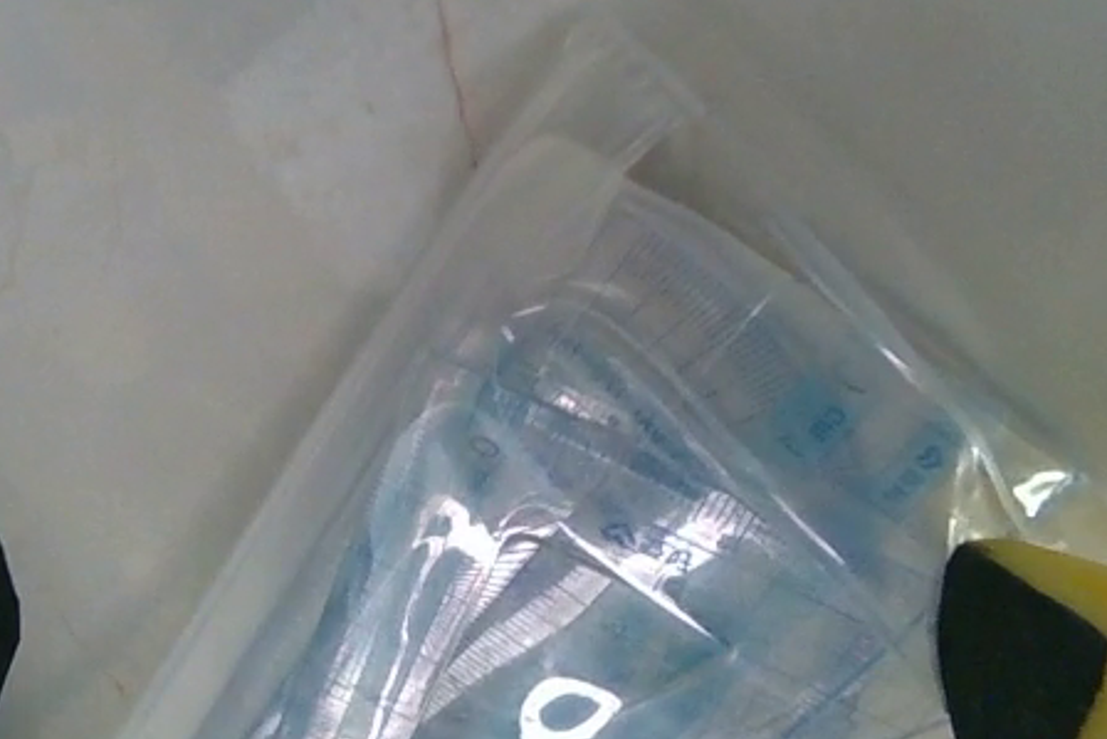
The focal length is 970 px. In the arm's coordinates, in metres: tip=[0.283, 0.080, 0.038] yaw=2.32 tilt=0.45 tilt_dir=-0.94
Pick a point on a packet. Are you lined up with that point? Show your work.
Packet: at (658, 562)
Spot straight below the gripper: (560, 449)
Gap right in the image ≈ 0.012 m
Gap up in the image ≈ -0.012 m
Image right, in the arm's axes = (cos(yaw), sin(yaw)) = (cos(2.32), sin(2.32)) = (-0.681, 0.732)
Image up, in the arm's axes = (-sin(yaw), cos(yaw)) = (-0.732, -0.681)
Move = gap right * image right + gap up * image up = 0.012 * (-0.681, 0.732) + (-0.012) * (-0.732, -0.681) = (0.001, 0.017) m
New position = tip + move = (0.283, 0.080) + (0.001, 0.017) = (0.284, 0.097) m
Length of the move = sqrt(0.001^2 + 0.017^2) = 0.017 m
Lined up (within 0.02 m)? 0.017 < 0.02, so yes
